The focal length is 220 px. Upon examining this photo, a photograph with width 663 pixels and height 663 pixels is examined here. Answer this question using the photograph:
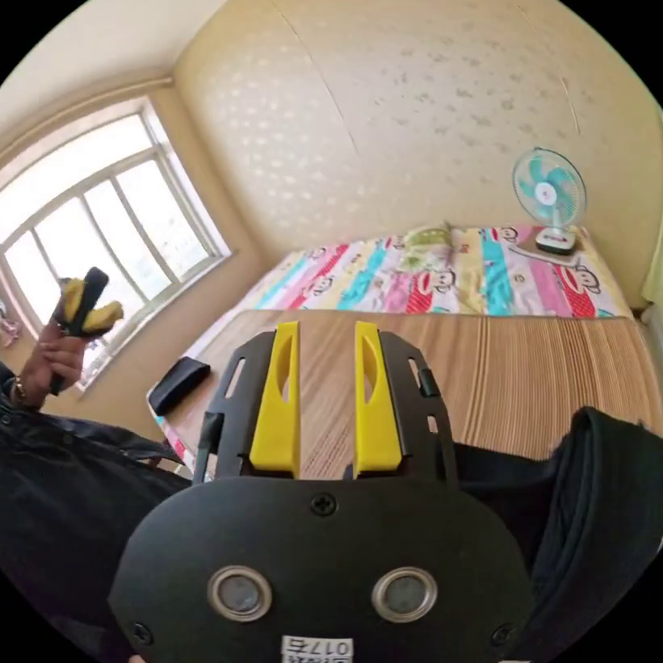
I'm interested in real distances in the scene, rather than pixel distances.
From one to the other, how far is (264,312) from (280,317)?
0.19 m

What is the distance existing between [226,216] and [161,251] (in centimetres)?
69.3

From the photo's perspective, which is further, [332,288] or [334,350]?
[332,288]

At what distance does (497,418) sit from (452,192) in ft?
4.05

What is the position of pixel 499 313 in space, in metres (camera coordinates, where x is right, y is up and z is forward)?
(0.581, 0.060, 0.655)

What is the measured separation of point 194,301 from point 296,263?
94.3 cm

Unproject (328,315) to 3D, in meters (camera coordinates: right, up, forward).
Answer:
(-0.014, 0.075, 1.045)

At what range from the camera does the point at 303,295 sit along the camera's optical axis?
1.30m

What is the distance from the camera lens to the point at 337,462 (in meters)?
0.53

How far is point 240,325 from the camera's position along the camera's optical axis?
1329mm

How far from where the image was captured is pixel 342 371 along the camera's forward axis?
76.8 cm

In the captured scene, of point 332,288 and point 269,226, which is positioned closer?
point 332,288

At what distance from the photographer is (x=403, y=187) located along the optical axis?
1193 millimetres

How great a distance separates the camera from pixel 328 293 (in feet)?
3.95

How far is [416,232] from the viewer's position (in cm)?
120.6

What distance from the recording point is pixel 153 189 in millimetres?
1417

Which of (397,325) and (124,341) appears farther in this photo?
(124,341)

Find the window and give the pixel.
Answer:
[98, 218]
